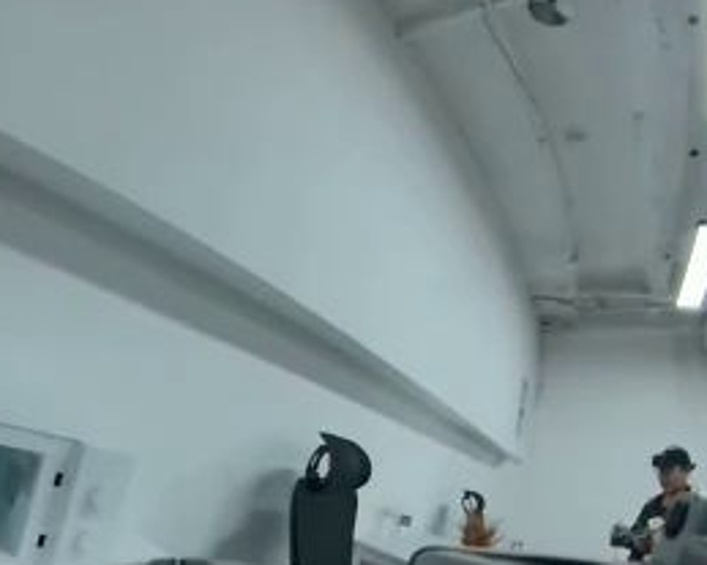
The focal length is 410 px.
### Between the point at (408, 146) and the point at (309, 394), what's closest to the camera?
the point at (309, 394)

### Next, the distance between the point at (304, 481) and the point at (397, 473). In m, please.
approximately 1.08 m

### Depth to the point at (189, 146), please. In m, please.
approximately 0.84 m

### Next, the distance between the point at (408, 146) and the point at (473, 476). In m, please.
approximately 2.55 m

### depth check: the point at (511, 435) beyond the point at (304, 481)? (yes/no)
yes

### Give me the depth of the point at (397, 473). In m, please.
approximately 2.00 m

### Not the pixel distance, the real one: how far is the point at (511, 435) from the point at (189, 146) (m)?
approximately 3.66 m

